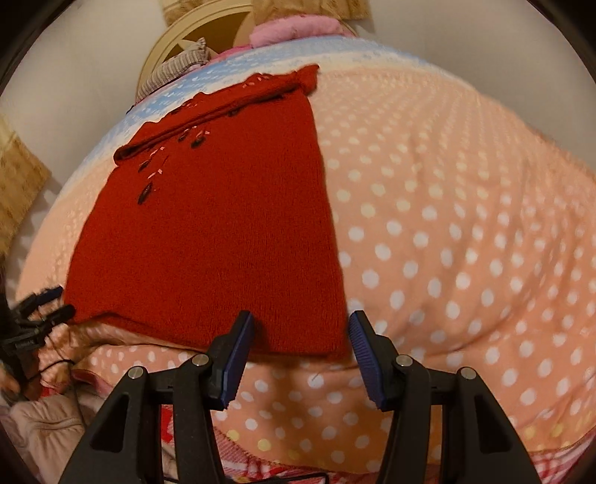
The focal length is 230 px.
Q1. Determine whether point column 259, row 108 or point column 207, row 207 is closer to the camera.
A1. point column 207, row 207

Q2. checking depth order, point column 300, row 168 or point column 292, row 97 nearer the camera?
A2. point column 300, row 168

Q3. Between point column 441, row 96 and point column 466, row 210, what's closest to the camera?
A3. point column 466, row 210

